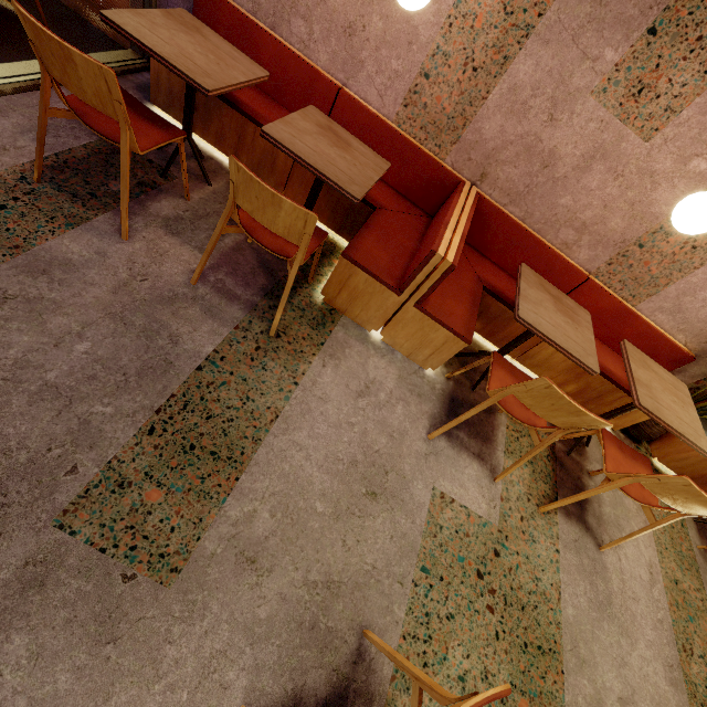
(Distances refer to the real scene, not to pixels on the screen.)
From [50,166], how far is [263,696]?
2893 millimetres

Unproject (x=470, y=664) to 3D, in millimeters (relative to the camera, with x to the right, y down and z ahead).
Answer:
(558, 1488, 1691)

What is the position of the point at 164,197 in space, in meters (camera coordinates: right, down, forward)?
(-1.26, -1.04, 2.36)

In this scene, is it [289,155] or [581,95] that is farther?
[581,95]

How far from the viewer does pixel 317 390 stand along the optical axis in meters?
2.11

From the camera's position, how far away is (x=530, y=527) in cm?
229

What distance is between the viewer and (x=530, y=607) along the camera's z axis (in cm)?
199

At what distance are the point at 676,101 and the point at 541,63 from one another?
81 cm

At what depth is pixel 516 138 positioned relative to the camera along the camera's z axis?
2.49 m

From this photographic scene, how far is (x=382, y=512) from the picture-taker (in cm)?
189

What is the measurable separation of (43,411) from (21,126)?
190 cm

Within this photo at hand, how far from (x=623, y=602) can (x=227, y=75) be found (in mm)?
4069

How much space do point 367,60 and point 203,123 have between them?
1297 millimetres

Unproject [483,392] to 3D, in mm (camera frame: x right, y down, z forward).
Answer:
(1021, 309, 2781)

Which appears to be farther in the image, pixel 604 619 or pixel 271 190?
pixel 604 619

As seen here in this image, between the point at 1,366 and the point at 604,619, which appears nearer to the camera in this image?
the point at 1,366

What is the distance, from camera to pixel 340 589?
5.28ft

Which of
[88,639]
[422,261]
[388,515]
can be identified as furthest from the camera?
[422,261]

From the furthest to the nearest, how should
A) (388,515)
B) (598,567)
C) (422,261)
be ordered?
1. (598,567)
2. (422,261)
3. (388,515)

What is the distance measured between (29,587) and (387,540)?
1.43 meters

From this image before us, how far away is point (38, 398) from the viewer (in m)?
1.48

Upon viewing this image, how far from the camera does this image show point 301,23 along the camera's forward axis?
8.17ft

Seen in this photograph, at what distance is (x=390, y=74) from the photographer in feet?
8.21
